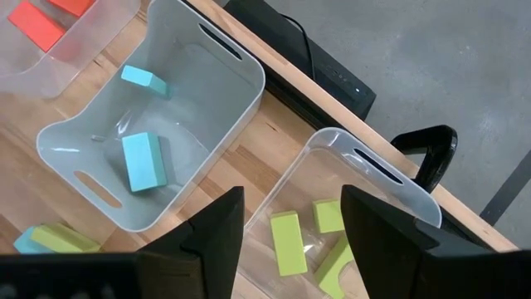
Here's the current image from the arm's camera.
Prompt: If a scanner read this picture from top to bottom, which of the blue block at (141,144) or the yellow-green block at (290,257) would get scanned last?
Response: the yellow-green block

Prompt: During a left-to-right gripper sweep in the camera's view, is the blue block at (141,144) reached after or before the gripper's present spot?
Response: before

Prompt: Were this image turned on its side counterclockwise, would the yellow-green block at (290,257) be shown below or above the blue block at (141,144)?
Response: above

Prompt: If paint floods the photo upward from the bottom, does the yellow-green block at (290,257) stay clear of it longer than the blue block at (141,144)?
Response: no

